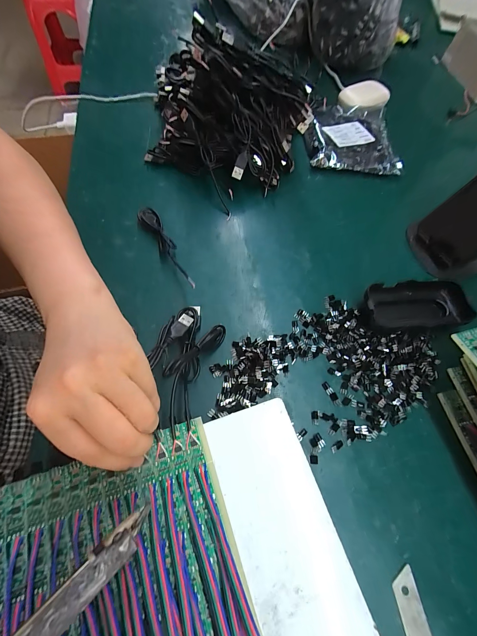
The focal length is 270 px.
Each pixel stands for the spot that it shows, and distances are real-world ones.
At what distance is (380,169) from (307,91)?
6.09 inches

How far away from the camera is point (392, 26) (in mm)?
507

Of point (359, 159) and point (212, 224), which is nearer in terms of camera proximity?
point (212, 224)

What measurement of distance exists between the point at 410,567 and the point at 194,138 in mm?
486

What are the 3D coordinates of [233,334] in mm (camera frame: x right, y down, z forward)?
(-5, 17, 285)

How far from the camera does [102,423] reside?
6.06 inches

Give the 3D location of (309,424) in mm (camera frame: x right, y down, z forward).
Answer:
(65, 98, 251)

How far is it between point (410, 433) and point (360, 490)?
71 mm

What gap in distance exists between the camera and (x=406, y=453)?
244 millimetres

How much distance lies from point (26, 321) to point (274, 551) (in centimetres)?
39.0

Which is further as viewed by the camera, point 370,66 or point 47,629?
point 370,66

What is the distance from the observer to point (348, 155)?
16.06 inches

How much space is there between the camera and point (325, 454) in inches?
9.44

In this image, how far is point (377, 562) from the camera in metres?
0.21

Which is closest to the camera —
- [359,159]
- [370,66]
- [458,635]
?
[458,635]

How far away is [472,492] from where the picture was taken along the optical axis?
0.23m

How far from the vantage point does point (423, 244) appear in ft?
1.14

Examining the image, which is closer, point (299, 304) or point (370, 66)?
point (299, 304)

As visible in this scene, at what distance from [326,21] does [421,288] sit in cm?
47.9

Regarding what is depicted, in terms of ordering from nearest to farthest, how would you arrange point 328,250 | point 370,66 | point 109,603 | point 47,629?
point 47,629, point 109,603, point 328,250, point 370,66

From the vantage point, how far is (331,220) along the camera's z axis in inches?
14.38

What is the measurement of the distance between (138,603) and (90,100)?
61.4cm

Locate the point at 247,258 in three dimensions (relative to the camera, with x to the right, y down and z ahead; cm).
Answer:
(1.1, -7.1, 32.9)
